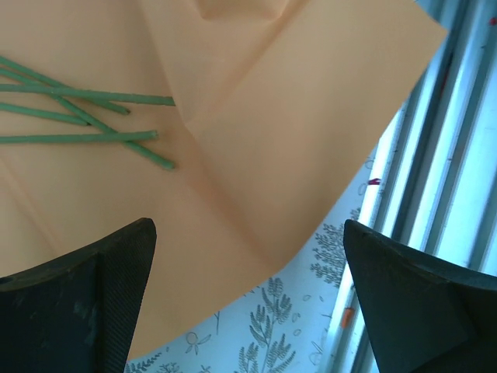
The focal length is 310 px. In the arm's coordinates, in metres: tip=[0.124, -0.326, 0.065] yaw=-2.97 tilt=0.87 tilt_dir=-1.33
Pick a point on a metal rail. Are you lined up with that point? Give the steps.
Metal rail: pixel (419, 155)
Spot straight below the gripper: (256, 215)
Offset right in the image ~ 0.105 m
Offset up in the image ~ 0.039 m
Image right, in the arm's axes = (cos(yaw), sin(yaw)) = (cos(-2.97), sin(-2.97)) = (-0.985, -0.171)
Image up, in the arm's axes = (-sin(yaw), cos(yaw)) = (0.171, -0.985)
Move = offset right * image right + offset up * image up = 0.105 * (-0.985, -0.171) + 0.039 * (0.171, -0.985) = (-0.097, -0.056) m
Goal = tip + move = (0.124, -0.326) + (-0.097, -0.056) = (0.027, -0.382) m
Distance to move = sqrt((-0.097)**2 + (-0.056)**2) = 0.112 m
Lined up (within 0.02 m)? 0.112 >= 0.02, so no
